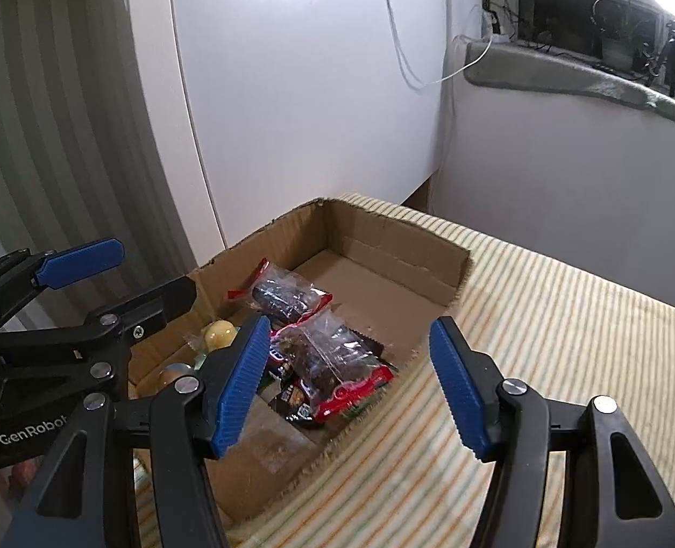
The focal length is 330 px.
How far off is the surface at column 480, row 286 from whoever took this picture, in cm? About 29.6 centimetres.
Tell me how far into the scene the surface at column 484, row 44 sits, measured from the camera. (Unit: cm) 52.6 centimetres or so.
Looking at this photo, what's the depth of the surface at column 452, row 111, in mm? About 657 millimetres.
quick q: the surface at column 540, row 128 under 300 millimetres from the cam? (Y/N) N
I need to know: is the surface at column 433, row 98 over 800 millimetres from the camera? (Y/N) N
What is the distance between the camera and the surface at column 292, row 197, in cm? Approximately 38.7 centimetres.
